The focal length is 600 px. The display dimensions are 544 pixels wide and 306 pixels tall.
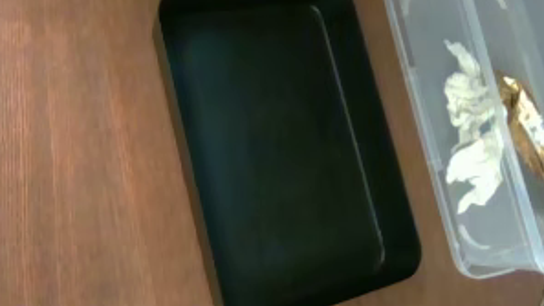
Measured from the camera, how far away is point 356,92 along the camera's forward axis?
0.546 m

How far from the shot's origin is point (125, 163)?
1.493 feet

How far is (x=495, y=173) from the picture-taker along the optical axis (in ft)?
1.887

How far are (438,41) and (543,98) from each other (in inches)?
5.96

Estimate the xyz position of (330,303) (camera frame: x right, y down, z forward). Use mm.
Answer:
(47, 121, 497)

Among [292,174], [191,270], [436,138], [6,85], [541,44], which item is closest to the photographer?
[6,85]

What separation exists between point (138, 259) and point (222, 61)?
0.582ft

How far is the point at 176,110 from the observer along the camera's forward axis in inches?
18.38

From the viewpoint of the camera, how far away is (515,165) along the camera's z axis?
0.510 m

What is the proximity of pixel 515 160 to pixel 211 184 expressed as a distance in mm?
258

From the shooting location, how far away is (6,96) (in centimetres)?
42.5

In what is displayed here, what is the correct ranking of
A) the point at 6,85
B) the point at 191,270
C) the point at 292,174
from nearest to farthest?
the point at 6,85
the point at 191,270
the point at 292,174

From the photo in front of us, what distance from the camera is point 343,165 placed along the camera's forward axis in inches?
21.27

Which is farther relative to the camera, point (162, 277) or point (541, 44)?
point (541, 44)

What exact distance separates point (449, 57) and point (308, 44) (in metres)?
0.159

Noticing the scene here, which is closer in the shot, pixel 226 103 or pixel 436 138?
pixel 226 103

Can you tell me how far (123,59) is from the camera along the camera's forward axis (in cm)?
46.8

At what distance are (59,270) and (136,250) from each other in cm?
5.6

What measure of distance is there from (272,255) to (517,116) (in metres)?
0.299

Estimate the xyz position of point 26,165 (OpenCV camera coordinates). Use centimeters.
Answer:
(-17.7, 0.9, 42.3)

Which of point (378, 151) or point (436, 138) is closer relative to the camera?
point (378, 151)

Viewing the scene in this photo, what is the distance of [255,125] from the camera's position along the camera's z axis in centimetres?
50.8

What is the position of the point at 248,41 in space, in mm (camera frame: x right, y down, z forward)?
(-21, -99, 520)
